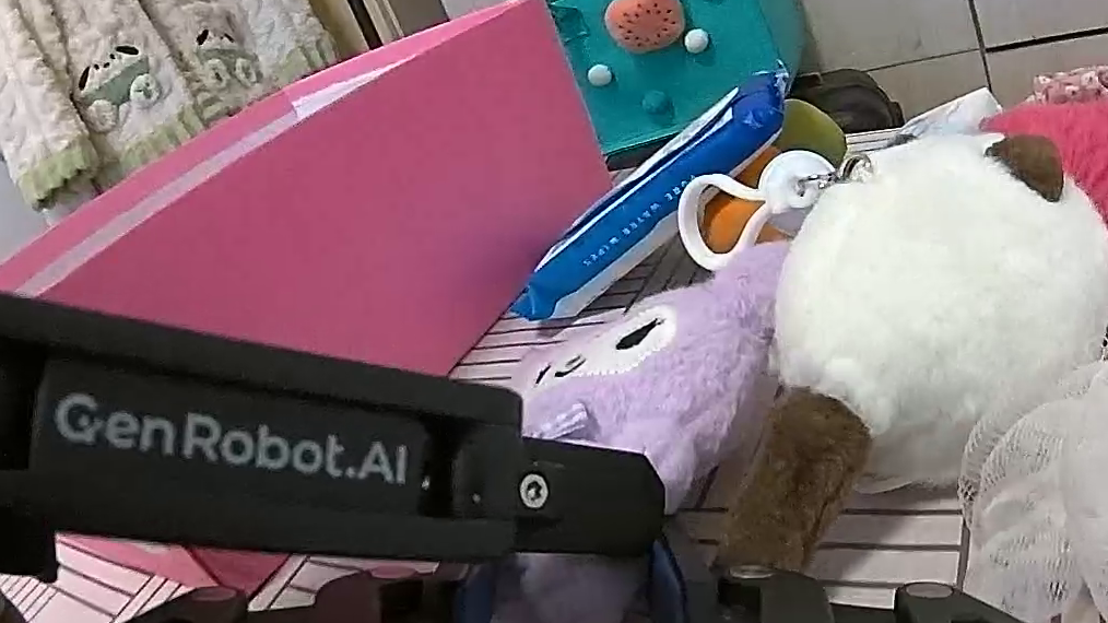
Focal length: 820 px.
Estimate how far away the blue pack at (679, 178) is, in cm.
29.4
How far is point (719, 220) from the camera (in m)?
0.271
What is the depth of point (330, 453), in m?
0.072
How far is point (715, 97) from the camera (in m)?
0.875
